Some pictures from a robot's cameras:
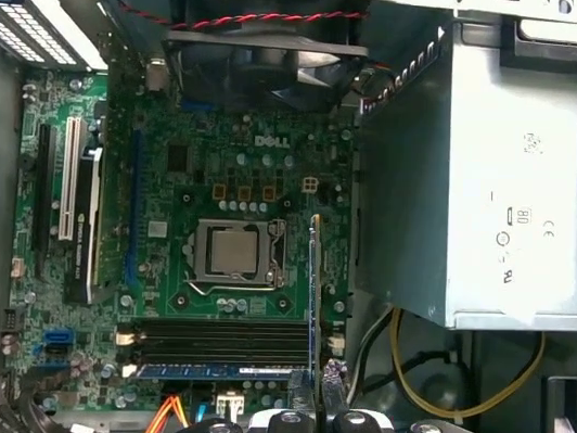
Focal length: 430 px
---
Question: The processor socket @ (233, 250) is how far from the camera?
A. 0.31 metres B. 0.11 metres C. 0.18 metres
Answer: A

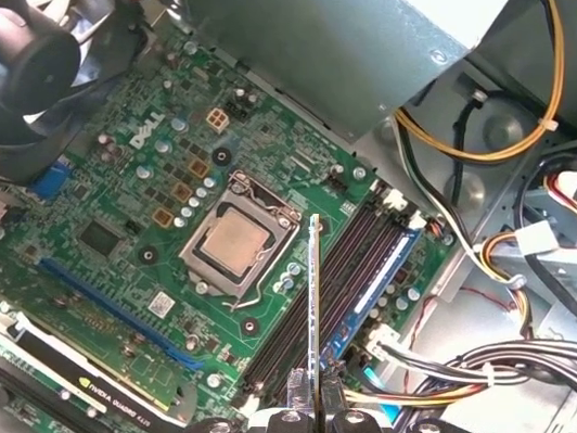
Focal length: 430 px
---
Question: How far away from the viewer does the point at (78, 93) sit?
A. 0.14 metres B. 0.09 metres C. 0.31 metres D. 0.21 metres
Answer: D

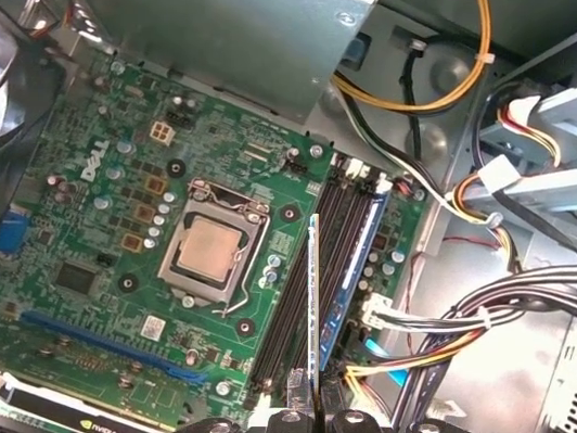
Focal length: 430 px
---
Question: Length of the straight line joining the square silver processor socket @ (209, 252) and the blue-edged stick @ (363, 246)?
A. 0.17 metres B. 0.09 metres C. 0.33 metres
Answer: B

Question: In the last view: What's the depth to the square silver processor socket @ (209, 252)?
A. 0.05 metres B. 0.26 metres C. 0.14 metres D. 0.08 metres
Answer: B

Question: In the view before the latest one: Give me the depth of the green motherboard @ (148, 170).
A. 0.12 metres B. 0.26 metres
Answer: B

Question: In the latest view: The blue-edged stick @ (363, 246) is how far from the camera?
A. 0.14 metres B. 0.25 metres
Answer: B

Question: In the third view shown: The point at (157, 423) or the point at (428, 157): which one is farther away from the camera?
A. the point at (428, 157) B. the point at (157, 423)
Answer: A

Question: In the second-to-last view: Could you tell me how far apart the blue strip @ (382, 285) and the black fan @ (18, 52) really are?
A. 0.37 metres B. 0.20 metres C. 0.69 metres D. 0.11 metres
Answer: B

